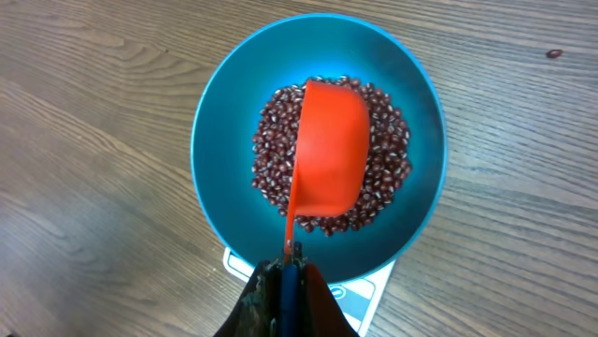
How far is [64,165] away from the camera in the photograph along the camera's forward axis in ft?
1.404

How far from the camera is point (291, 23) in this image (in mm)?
189

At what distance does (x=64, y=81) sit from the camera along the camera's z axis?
42.8 cm

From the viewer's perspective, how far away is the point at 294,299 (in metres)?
0.075

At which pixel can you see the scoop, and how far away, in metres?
[329, 140], 0.119 metres

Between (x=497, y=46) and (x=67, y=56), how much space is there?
523mm

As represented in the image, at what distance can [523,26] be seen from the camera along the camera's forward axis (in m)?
0.229

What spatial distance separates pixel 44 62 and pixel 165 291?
38.4 centimetres

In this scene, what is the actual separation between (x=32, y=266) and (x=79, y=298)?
11.3 cm

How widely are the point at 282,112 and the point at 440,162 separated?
0.427 feet

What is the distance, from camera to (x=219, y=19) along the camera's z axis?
1.088 feet

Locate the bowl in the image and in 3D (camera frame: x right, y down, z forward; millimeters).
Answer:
(220, 122), at (-58, -34, 231)

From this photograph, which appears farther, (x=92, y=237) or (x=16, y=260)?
(x=16, y=260)

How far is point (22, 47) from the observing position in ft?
1.525

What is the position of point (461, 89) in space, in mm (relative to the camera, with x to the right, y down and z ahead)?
(134, -63, 244)

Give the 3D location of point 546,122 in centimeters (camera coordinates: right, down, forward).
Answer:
(18.6, -3.3, 22.4)

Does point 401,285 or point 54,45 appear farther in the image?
point 54,45

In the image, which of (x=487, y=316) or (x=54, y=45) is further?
(x=54, y=45)

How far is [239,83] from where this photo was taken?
0.225 metres
